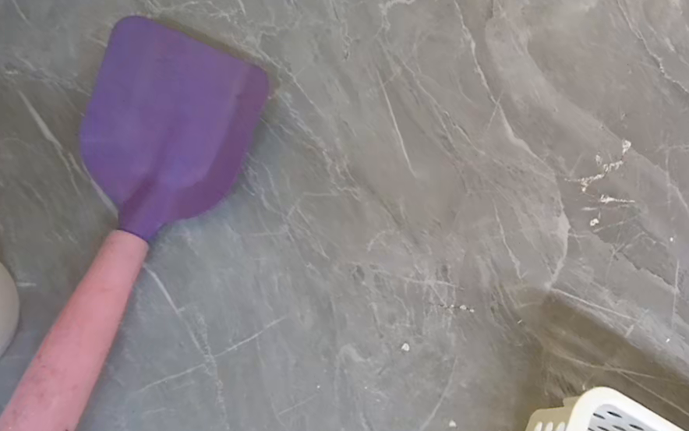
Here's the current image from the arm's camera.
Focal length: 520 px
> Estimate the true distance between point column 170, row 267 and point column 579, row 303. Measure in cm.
24.0 cm
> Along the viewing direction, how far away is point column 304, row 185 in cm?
32.5 cm
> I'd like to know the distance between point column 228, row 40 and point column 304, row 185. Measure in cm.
8.9 cm
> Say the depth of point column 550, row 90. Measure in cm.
36.7 cm
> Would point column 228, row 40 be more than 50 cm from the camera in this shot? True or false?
false
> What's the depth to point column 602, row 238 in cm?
33.7 cm
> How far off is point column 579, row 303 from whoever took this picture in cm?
32.1 cm
